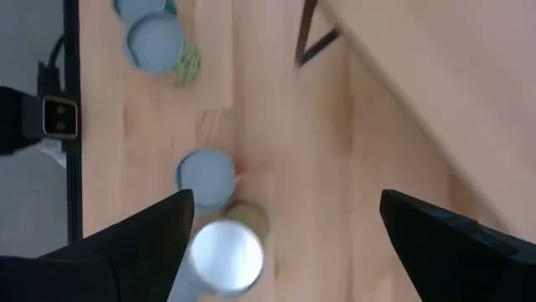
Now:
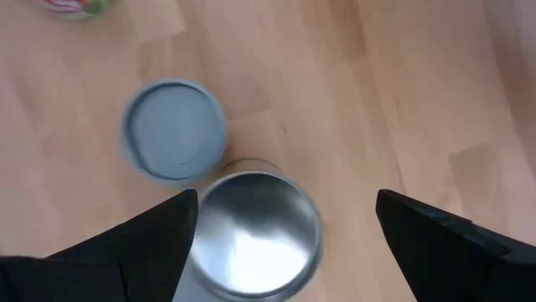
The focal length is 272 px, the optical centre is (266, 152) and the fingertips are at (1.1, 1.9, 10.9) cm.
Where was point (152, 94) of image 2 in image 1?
[198, 153]
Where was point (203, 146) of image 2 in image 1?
[218, 189]
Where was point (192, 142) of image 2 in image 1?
[212, 187]
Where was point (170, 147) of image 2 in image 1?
[199, 185]
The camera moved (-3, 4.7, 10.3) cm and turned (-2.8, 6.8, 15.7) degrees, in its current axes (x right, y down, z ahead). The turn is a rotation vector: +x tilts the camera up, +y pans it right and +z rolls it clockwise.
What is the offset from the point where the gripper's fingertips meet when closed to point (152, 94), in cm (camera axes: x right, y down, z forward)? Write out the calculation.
In image 1: (198, 153)
Lens distortion: small
Without the rotation = (198, 153) rotated by (2.8, -6.8, -15.7) degrees = (164, 163)
Shift in y = 163 - 94 = 69 px
Pixels from centre = 163 - 152 = 11 px
Depth = (focal length × move down - pixels from centre × move ahead) / shift = (272 × 4.7 - 11 × 10.3) / 69 = (1278.4 - 113.3) / 69 = 1165.1 / 69 = 16.9 cm
Right of the camera = (x - centre x) × depth / focal length = (152 - 266) × 16.9 / 272 = -7.1 cm
Down from the camera = (y - centre y) × depth / focal length = (94 - 152) × 16.9 / 272 = -3.6 cm
From the fingertips = (right, down, depth) - fingertips = (-7.1, -3.6, 16.9) - (1.1, 1.9, 10.9) = (-8.2, -5.5, 6.0) cm
Would the fingertips close on that exact spot? no
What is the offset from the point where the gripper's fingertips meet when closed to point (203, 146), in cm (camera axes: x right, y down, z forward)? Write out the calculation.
In image 1: (218, 189)
Lens distortion: small
Without the rotation = (218, 189) rotated by (2.8, -6.8, -15.7) degrees = (195, 193)
Shift in y = 193 - 146 = 47 px
Pixels from centre = 193 - 152 = 41 px
Depth = (focal length × move down - pixels from centre × move ahead) / shift = (272 × 4.7 - 41 × 10.3) / 47 = (1278.4 - 422.3) / 47 = 856.1 / 47 = 18.2 cm
Right of the camera = (x - centre x) × depth / focal length = (203 - 266) × 18.2 / 272 = -4.2 cm
Down from the camera = (y - centre y) × depth / focal length = (146 - 152) × 18.2 / 272 = -0.4 cm
From the fingertips = (right, down, depth) - fingertips = (-4.2, -0.4, 18.2) - (1.1, 1.9, 10.9) = (-5.3, -2.3, 7.3) cm
Would the fingertips close on that exact spot? no
